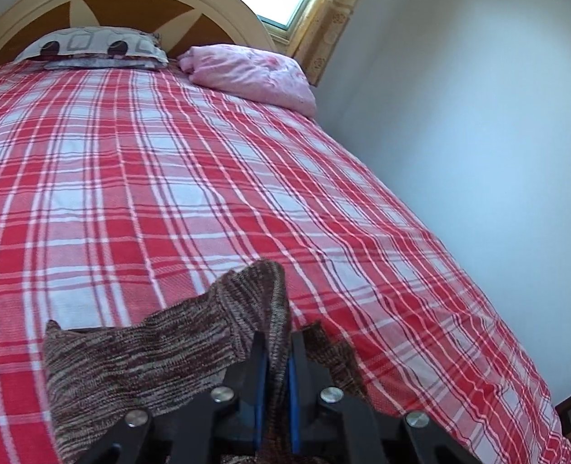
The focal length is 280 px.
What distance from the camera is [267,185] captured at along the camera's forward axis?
0.47 metres

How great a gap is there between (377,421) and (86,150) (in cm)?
47.5

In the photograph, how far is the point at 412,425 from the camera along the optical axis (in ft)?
0.18

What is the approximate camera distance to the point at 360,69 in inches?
69.51

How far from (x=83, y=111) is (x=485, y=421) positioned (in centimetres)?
89.0

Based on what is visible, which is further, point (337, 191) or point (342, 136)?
point (342, 136)

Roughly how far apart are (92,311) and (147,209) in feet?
0.50

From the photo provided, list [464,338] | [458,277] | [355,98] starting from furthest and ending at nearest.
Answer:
[355,98], [458,277], [464,338]

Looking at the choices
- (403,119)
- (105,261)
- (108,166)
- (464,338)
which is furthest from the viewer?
(403,119)

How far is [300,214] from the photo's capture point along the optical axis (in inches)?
17.43

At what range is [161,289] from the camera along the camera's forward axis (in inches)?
9.01

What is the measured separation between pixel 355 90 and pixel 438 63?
69.0 centimetres

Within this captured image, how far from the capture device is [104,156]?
13.71 inches

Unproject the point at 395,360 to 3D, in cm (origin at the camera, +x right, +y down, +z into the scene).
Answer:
(13.2, 14.7, 28.3)

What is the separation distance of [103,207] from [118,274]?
0.11 meters

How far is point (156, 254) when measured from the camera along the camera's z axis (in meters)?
0.26

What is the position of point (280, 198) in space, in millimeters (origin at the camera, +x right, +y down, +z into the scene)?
(-9, -56, 455)

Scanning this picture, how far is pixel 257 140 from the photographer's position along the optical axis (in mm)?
632

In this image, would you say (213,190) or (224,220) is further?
(213,190)

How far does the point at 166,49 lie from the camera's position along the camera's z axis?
106.0cm

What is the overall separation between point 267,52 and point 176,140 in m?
0.99

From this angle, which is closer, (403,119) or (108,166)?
(108,166)

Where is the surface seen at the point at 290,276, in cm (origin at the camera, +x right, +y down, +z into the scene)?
(0.6, 5.1, 31.3)
